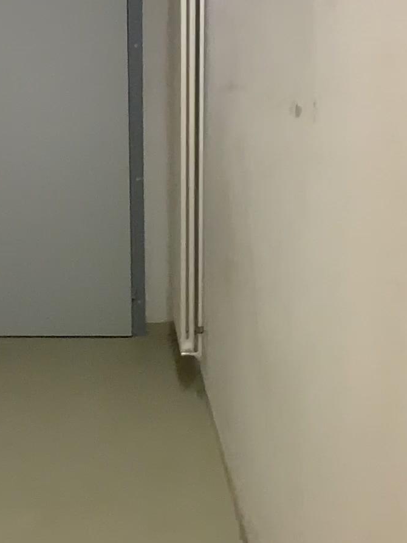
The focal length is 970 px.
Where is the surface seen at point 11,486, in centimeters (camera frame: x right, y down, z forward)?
(-67, 75, 333)

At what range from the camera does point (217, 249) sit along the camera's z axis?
3469 mm

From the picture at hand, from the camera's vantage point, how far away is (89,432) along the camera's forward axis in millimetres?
3836

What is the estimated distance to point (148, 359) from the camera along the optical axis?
473 cm

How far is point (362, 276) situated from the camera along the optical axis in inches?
58.3

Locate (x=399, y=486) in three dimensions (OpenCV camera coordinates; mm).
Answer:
(260, 286, 1290)

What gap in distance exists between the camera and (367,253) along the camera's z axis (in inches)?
57.3

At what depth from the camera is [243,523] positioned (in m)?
2.89

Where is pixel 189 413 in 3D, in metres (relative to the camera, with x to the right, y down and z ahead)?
(-0.06, 0.60, 4.04)

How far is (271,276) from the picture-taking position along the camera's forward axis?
2.33m

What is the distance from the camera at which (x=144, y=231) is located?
16.2 feet

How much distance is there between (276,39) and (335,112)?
64 cm

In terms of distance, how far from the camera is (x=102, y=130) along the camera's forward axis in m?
4.86
